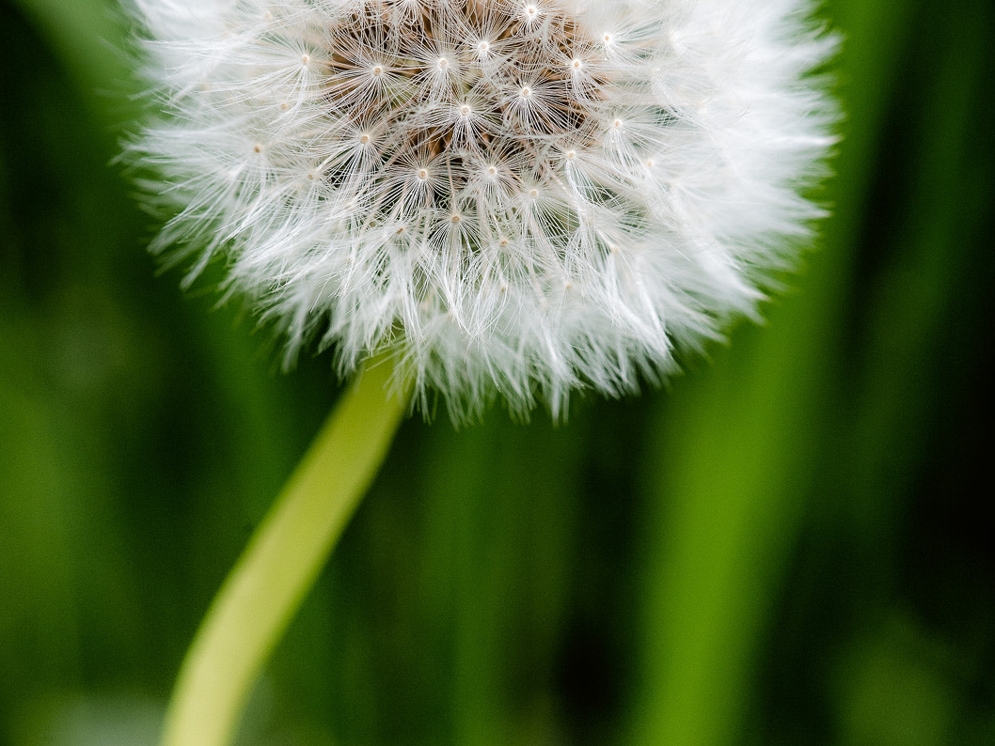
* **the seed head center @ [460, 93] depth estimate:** 0.085 metres
